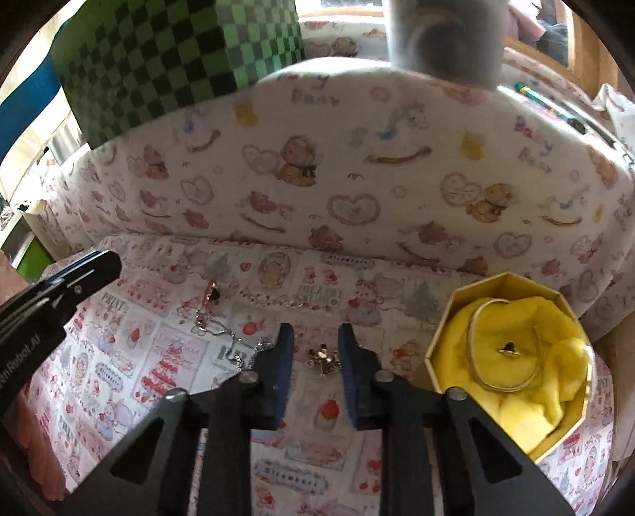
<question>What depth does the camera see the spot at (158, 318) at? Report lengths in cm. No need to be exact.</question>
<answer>approximately 18 cm</answer>
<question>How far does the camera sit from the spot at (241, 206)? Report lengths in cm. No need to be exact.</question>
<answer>approximately 19 cm</answer>
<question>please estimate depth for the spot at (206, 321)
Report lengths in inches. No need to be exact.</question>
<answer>approximately 7 in</answer>
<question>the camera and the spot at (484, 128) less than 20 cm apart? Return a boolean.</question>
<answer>true</answer>
